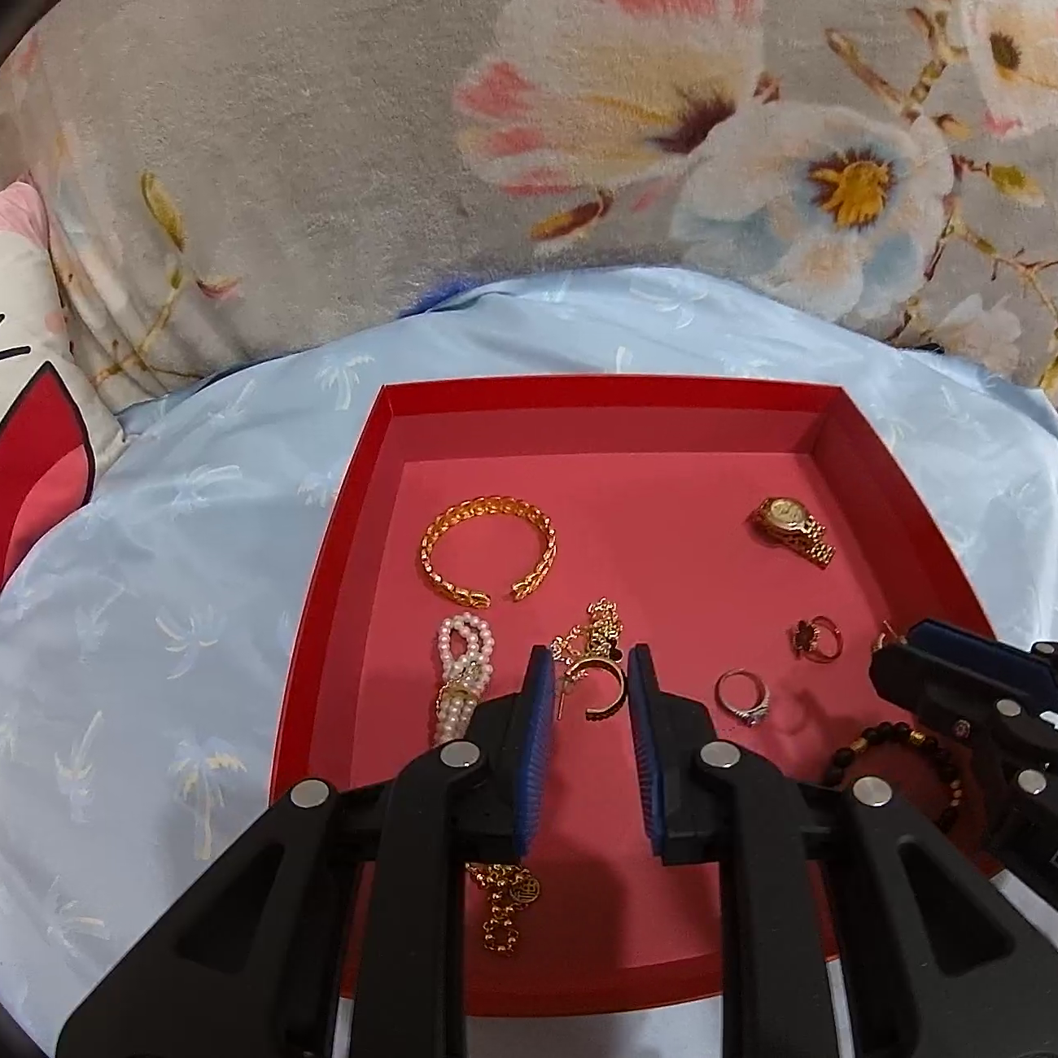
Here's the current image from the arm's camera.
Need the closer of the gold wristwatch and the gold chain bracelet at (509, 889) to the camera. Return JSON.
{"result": "gold chain bracelet"}
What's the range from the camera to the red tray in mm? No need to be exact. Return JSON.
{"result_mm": 248}
